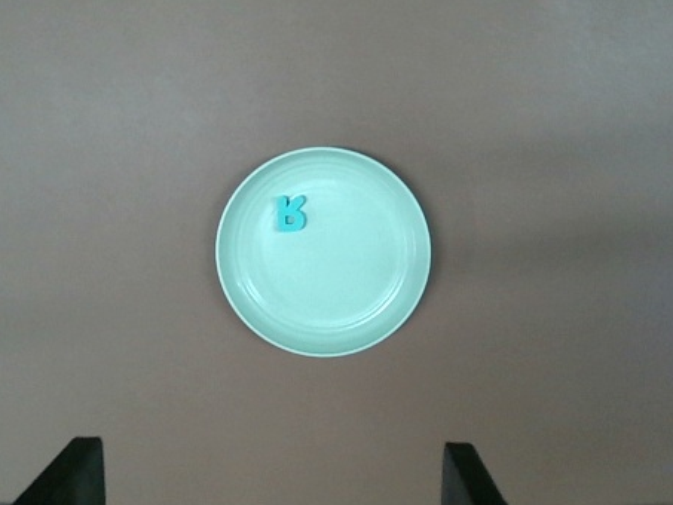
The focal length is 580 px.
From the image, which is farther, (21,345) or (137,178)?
(21,345)

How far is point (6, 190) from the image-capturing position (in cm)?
55.4

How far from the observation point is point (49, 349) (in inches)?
23.17

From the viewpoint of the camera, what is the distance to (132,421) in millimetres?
604

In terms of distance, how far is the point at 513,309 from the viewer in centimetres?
57.4

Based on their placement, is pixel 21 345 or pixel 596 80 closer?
pixel 596 80

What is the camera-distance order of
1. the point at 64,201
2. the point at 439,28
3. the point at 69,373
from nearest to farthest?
the point at 439,28 < the point at 64,201 < the point at 69,373

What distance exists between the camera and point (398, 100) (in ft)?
1.751

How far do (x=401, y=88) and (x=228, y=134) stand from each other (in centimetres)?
16.7

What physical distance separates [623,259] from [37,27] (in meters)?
0.596

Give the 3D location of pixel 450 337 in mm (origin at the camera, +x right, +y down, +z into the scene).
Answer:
(113, 85, 580)

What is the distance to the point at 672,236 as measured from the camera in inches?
21.94

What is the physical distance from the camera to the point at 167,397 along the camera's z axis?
0.598 metres

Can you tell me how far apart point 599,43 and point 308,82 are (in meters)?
0.263

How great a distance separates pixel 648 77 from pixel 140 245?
0.501 m

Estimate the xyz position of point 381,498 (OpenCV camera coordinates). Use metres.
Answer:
(0.047, 0.264, 0.618)

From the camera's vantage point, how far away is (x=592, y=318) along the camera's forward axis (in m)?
0.575

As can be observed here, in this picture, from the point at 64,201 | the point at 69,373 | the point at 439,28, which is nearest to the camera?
the point at 439,28

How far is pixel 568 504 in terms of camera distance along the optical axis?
0.616 metres

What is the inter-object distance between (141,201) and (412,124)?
10.63 inches

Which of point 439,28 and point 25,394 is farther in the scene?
point 25,394

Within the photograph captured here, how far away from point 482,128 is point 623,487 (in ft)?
1.326

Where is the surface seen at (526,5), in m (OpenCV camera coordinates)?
(0.168, -0.220, 0.516)
